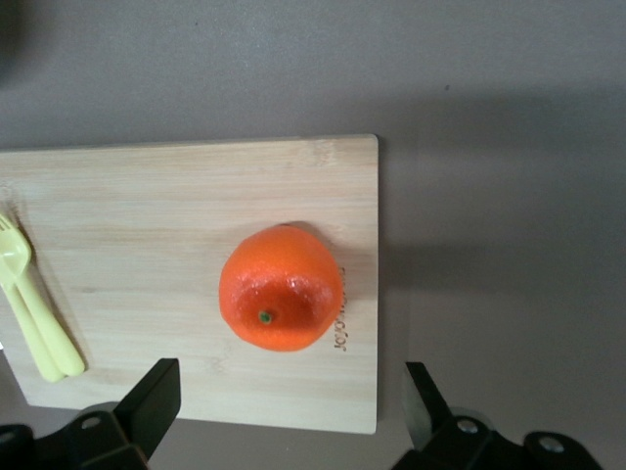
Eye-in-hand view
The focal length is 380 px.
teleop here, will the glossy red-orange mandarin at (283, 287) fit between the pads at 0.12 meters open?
Yes
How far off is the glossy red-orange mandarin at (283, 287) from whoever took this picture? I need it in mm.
Maybe 206 millimeters.
